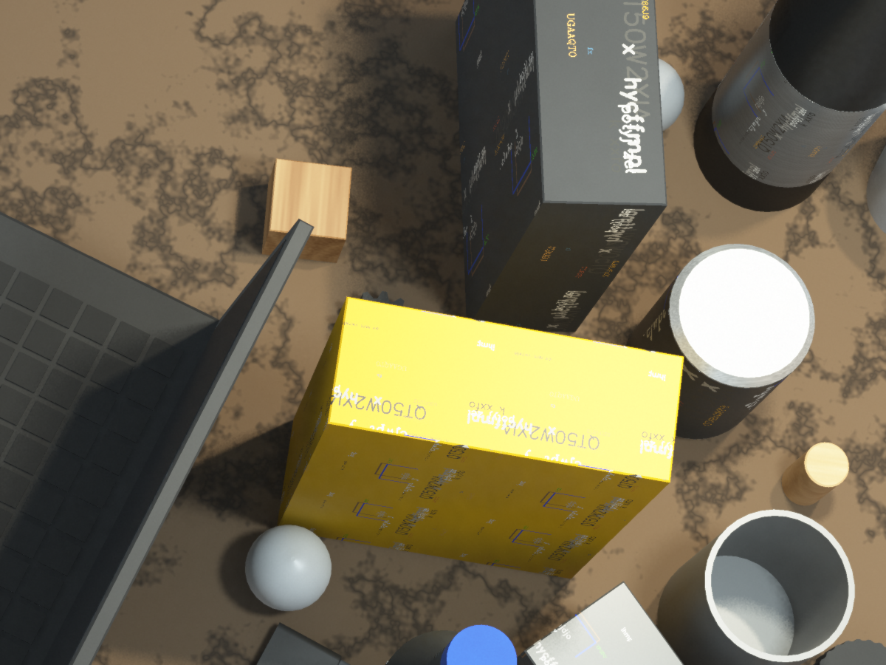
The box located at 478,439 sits 1.20 m from the camera.
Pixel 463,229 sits 1.46 m from the camera.
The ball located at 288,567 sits 1.35 m from the camera.
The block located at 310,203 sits 1.41 m from the camera.
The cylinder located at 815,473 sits 1.41 m from the camera.
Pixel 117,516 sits 1.37 m from the camera.
